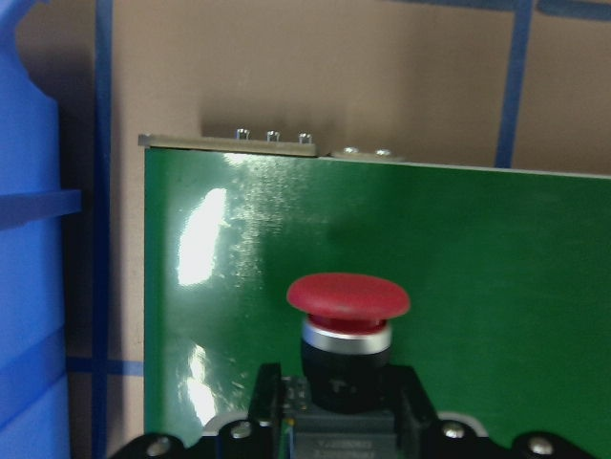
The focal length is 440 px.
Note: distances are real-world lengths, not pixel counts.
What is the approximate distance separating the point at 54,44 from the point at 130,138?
0.067 metres

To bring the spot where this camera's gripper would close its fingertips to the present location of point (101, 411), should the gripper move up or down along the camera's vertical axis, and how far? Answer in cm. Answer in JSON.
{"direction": "down", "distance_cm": 6.1}

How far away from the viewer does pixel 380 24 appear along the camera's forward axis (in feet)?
0.835

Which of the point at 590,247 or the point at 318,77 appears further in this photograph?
the point at 318,77

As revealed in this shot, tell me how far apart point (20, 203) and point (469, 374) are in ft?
0.752

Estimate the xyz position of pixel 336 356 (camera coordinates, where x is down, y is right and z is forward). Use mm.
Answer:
(39, 9, 140)

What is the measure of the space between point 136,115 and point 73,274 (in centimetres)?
10.7

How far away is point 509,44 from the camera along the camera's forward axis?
25.6 centimetres

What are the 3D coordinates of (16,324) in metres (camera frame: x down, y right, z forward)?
(0.048, -0.150, 0.227)

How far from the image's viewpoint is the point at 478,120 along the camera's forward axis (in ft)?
0.861

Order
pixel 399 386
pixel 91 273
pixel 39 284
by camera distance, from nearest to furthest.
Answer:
pixel 399 386 < pixel 39 284 < pixel 91 273

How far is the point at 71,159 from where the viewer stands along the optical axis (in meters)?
0.265

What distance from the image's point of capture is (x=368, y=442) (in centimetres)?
13.6

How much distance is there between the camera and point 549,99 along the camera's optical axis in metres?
0.261

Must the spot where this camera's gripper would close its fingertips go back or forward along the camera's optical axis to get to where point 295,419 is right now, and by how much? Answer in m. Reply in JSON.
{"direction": "back", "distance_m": 0.024}

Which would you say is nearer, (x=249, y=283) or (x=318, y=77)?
(x=249, y=283)

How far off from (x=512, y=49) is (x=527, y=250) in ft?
0.415

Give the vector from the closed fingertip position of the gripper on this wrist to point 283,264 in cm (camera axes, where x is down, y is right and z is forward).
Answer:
(-4.2, -2.4, 4.5)

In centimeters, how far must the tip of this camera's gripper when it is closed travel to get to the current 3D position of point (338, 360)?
2.6

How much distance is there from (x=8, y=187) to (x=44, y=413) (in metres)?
0.136

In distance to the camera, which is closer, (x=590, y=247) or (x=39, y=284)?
(x=590, y=247)

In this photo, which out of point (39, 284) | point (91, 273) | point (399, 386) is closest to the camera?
point (399, 386)

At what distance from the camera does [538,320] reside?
210 millimetres

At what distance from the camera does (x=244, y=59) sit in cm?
25.7

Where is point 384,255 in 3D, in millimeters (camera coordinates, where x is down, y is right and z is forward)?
(11, 35, 205)

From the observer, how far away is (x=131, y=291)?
27.8cm
